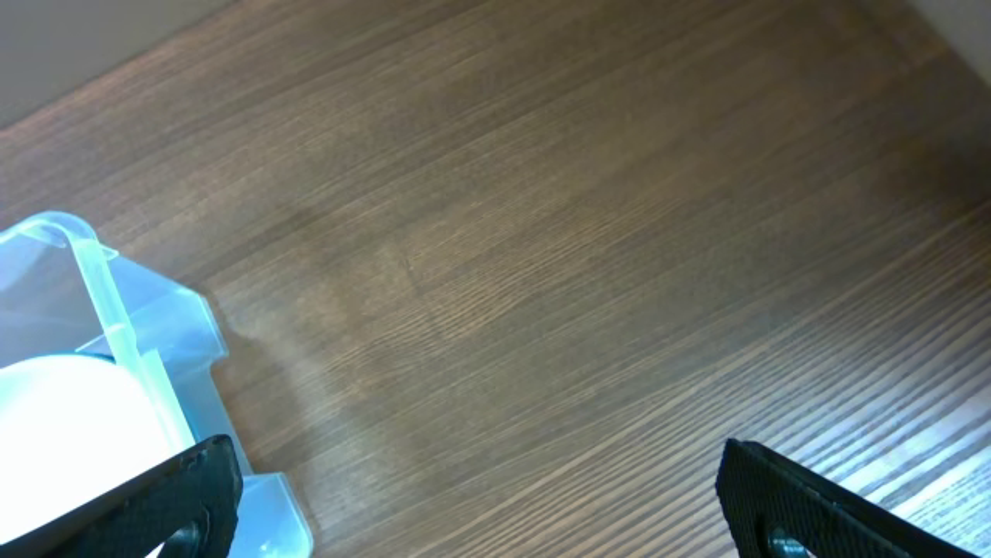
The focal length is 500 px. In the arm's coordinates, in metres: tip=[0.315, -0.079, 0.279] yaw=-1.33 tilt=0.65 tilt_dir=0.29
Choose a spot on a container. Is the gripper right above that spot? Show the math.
Container: pixel (73, 303)
Going straight down, the gripper lands at: (505, 408)
Offset right in the picture: about -0.306 m
Offset up in the picture: about 0.071 m
Picture right, in the arm's axes = (cos(yaw), sin(yaw)) = (cos(-1.33), sin(-1.33)) = (0.238, -0.971)
Picture up, in the arm's axes = (-sin(yaw), cos(yaw)) = (0.971, 0.238)
Move = offset right * picture right + offset up * picture up = -0.306 * (0.238, -0.971) + 0.071 * (0.971, 0.238) = (-0.004, 0.314) m
Goal = tip + move = (0.315, -0.079) + (-0.004, 0.314) = (0.311, 0.235) m
Length of the move = sqrt((-0.004)^2 + 0.314^2) = 0.314 m
Lined up (within 0.02 m)? 0.314 >= 0.02, so no
